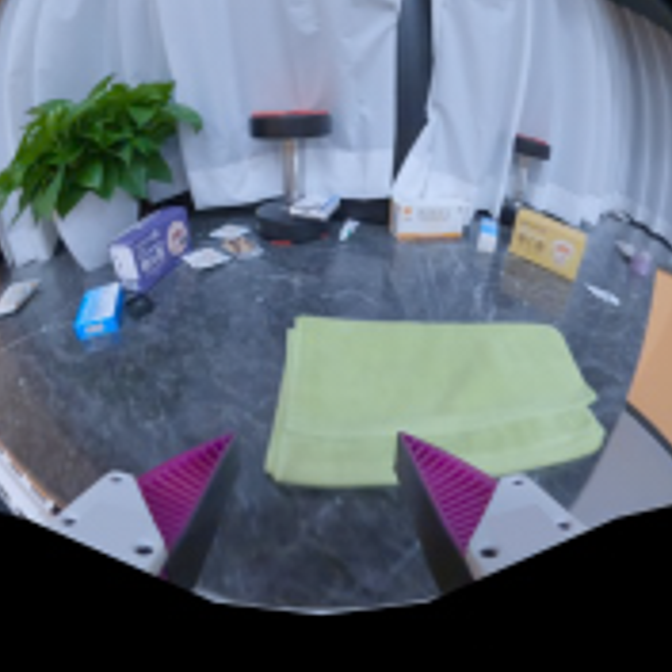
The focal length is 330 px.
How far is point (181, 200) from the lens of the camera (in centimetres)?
78.3

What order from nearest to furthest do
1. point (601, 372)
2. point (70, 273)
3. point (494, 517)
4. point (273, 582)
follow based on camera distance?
point (494, 517) → point (273, 582) → point (601, 372) → point (70, 273)

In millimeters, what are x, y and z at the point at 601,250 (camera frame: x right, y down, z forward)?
(826, -242, 753)

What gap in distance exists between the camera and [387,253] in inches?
24.75

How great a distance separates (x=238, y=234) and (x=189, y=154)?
22.0cm

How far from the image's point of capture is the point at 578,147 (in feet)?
2.360

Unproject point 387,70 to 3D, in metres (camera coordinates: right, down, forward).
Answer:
(0.112, -0.527, 0.507)

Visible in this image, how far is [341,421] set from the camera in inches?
12.17

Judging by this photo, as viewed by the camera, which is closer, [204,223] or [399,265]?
[399,265]

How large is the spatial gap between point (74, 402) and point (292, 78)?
27.09 inches

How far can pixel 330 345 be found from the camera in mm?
391

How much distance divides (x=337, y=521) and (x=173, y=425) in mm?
192

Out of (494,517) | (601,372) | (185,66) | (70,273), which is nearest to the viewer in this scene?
(494,517)

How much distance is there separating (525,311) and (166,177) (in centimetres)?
73.1

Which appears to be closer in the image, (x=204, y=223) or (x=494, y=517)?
(x=494, y=517)

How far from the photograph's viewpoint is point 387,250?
64.3 centimetres

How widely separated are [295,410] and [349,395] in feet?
0.185

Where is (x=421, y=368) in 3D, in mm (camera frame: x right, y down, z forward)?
(96, 37, 363)

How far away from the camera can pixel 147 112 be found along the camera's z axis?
41.5cm

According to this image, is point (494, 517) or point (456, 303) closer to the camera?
point (494, 517)

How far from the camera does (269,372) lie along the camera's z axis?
1.254ft

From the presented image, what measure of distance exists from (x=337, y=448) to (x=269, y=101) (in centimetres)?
66.5

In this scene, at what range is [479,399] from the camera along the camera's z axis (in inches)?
12.81
